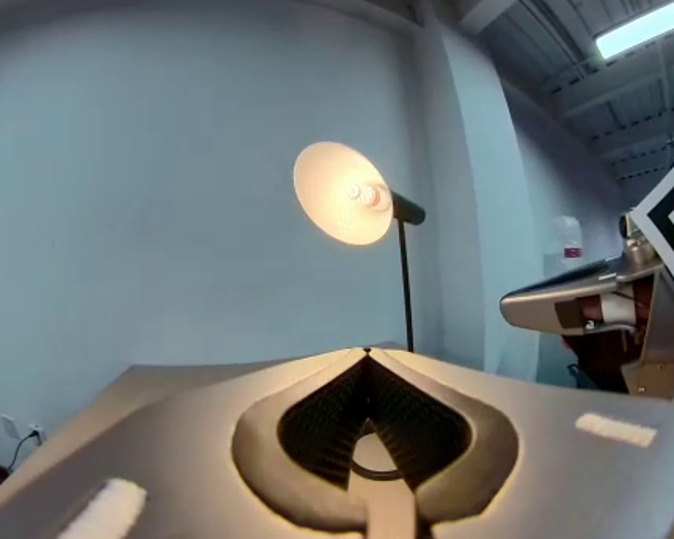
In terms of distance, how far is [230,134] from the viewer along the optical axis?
799 millimetres

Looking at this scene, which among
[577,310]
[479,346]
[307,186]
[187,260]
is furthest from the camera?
[479,346]

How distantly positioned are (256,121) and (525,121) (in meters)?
2.56

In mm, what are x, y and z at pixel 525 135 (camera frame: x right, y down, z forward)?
(1824, -1253, 1634)

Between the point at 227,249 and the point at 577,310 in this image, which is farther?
the point at 227,249

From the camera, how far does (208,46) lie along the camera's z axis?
2.399 ft

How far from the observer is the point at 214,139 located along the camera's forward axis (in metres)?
0.78

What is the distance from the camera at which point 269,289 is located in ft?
2.81

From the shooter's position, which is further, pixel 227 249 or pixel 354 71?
pixel 354 71

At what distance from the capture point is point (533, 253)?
1.06 meters

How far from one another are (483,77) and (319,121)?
1156mm

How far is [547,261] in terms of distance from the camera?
1.23 m

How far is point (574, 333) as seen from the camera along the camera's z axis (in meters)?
0.11

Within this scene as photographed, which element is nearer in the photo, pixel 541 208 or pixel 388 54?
pixel 388 54

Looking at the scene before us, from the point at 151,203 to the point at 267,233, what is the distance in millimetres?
435

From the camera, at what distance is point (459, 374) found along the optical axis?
0.266ft

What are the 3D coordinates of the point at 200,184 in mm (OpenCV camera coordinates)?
(-502, -290, 772)

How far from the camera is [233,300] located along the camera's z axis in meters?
0.82

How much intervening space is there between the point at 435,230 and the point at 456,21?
162.3cm

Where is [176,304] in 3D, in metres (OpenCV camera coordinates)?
(-0.546, 0.131, 0.752)

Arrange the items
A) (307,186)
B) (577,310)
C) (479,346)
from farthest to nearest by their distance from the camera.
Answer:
(479,346)
(307,186)
(577,310)

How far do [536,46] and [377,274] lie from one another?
2890 mm

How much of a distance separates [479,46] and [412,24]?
55.2cm
